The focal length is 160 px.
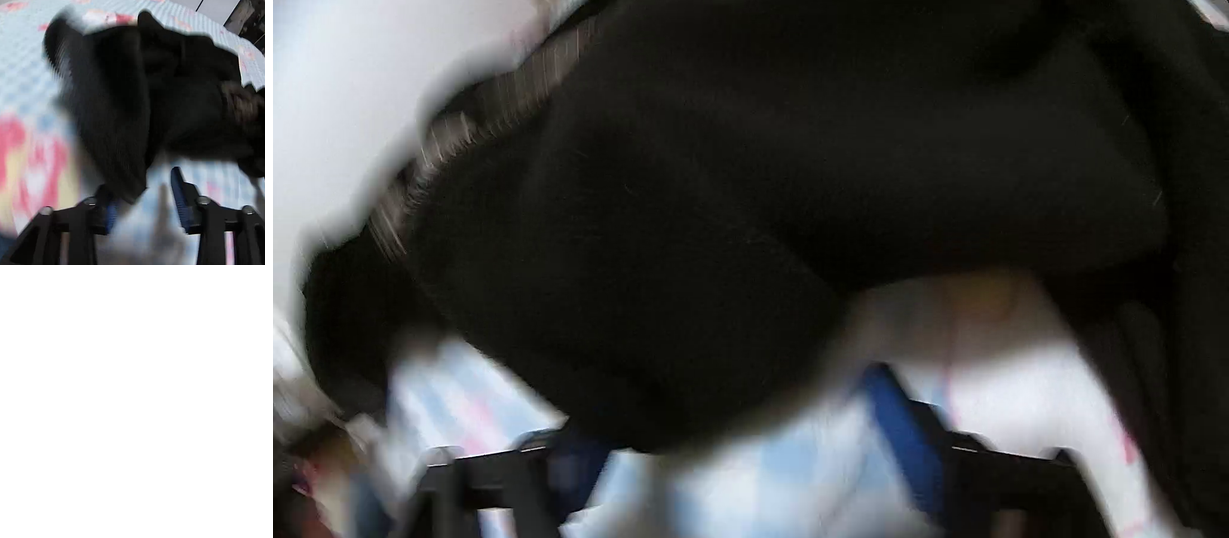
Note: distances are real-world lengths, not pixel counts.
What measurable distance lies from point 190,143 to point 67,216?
13.3 cm

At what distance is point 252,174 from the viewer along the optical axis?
0.184m

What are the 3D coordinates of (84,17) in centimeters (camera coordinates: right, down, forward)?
(-14.7, -32.7, 34.1)

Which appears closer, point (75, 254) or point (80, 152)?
point (75, 254)

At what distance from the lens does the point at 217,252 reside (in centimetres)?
4.0

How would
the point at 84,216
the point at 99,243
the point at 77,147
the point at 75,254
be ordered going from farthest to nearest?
the point at 77,147, the point at 99,243, the point at 84,216, the point at 75,254

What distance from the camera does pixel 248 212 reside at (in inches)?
2.32

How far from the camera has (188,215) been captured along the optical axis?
0.070 metres

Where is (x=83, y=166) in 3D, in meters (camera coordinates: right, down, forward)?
(-0.046, 0.032, 0.139)

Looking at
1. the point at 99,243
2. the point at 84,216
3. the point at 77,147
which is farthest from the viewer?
the point at 77,147

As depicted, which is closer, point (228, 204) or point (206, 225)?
point (206, 225)

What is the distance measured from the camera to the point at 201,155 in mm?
179

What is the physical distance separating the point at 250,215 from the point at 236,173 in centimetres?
15.5

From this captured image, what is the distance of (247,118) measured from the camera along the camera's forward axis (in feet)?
0.487

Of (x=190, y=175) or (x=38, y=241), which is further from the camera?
(x=190, y=175)

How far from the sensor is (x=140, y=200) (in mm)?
136

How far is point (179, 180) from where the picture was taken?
104 mm

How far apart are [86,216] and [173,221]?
10.1cm

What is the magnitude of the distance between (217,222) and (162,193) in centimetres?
9.0

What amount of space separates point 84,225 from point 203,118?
0.448 ft

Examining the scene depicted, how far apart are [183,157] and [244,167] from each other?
0.362ft

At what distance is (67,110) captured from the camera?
165 mm

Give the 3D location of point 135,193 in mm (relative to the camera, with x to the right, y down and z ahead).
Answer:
(1, 43, 104)
